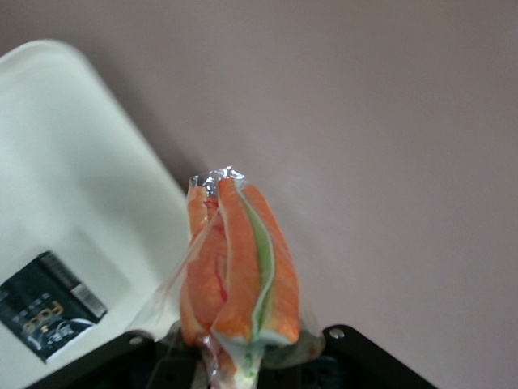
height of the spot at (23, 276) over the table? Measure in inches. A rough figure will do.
1 inch.

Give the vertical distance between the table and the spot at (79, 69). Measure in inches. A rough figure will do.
0 inches.

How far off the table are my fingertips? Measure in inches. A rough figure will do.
6 inches.

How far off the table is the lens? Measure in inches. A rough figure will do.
12 inches.

